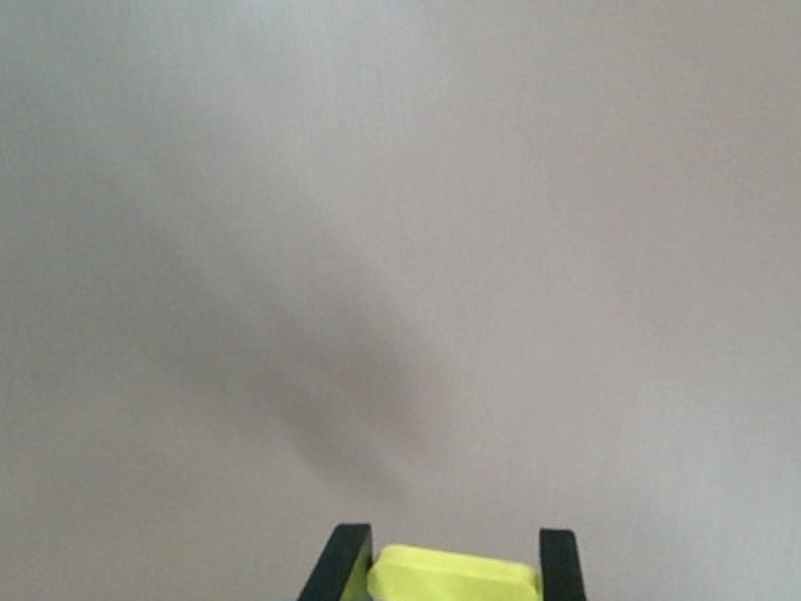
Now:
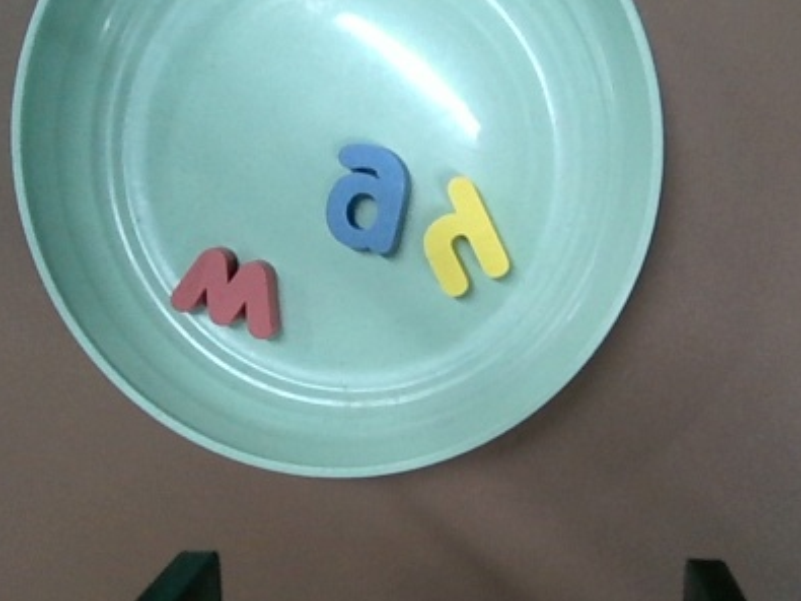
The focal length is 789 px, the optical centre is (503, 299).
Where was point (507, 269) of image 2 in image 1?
out of view
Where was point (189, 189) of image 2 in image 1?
out of view
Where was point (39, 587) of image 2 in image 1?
out of view
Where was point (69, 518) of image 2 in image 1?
out of view
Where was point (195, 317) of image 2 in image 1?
out of view
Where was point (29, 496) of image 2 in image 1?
out of view
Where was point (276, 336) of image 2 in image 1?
out of view
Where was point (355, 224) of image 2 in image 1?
out of view
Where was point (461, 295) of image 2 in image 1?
out of view
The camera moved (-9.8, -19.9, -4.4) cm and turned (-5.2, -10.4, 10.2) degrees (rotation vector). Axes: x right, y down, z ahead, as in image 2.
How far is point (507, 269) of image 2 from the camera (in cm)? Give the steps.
Same point in image 1: out of view, so can't triangulate
Estimated depth ≈ 24.9 cm
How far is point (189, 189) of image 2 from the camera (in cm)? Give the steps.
Same point in image 1: out of view, so can't triangulate
Estimated depth ≈ 26.1 cm
